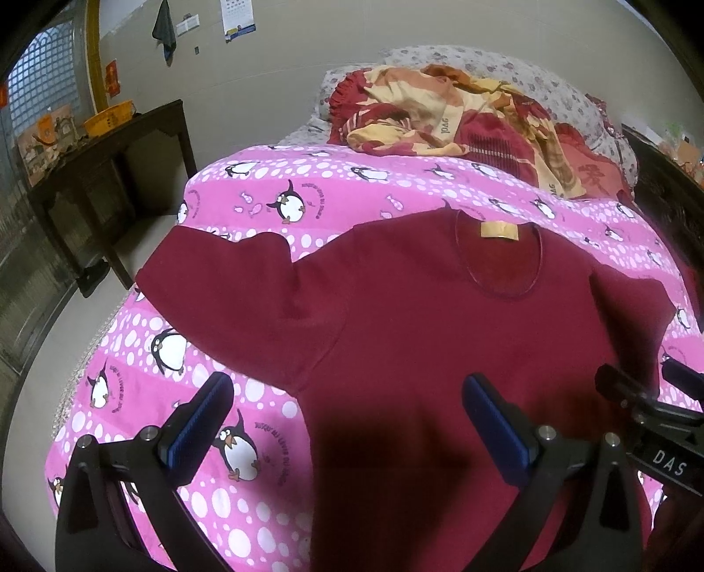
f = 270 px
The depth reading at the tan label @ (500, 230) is 26 centimetres.
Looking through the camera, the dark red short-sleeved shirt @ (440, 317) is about 24 centimetres away.
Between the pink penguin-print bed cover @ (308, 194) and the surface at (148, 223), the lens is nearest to the pink penguin-print bed cover @ (308, 194).
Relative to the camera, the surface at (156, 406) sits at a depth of 19 centimetres.
